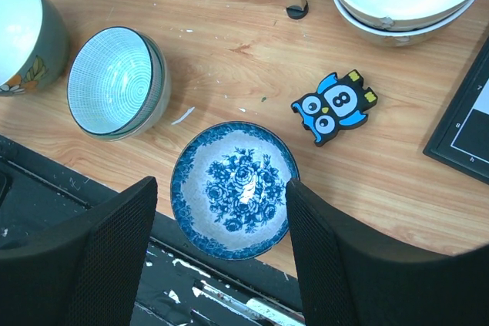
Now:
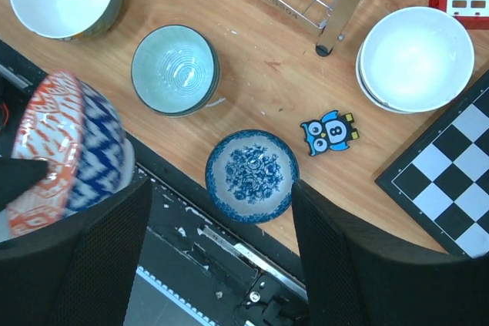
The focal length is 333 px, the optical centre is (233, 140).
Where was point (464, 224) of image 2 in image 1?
out of view
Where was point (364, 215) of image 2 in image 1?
[428, 212]
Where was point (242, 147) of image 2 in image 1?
[222, 157]
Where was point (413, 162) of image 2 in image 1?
[475, 106]
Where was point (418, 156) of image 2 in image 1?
[480, 95]
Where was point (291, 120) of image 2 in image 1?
[280, 107]
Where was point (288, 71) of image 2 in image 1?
[261, 50]
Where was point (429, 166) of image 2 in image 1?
out of view
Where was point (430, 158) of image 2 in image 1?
out of view
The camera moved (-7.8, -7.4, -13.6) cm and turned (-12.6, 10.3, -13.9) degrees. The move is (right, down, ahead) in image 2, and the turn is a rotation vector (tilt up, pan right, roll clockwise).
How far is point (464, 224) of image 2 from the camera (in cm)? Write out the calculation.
In image 1: out of view, so can't triangulate
Depth by eye ≈ 41.7 cm
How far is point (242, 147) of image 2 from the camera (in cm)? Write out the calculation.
In image 1: (222, 157)
Lens distortion: small
Without the rotation = (222, 157) rotated by (12.6, -10.3, 13.9) degrees = (166, 73)
Disparity in x = 166 − 242 = -76 px
Pixels from centre = 166 − 233 = -67 px
Depth = (focal length × move right − pixels from centre × move ahead) / disparity = (333 × (-7.8) − (-67) × (-13.6)) / (-76) = (-2597.4 − 911.2) / (-76) = -3508.6 / (-76) = 46.2 cm
